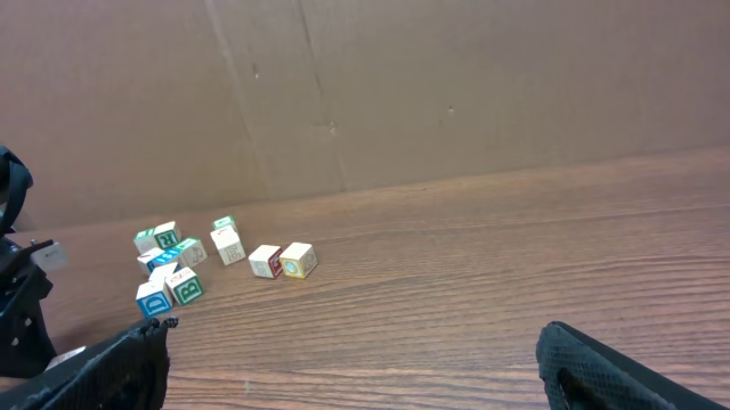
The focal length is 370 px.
**Question:** if the hand moves 50 centimeters straight ahead, does it still fall short of the blue-lettered cube at (153, 292)
**Answer:** No

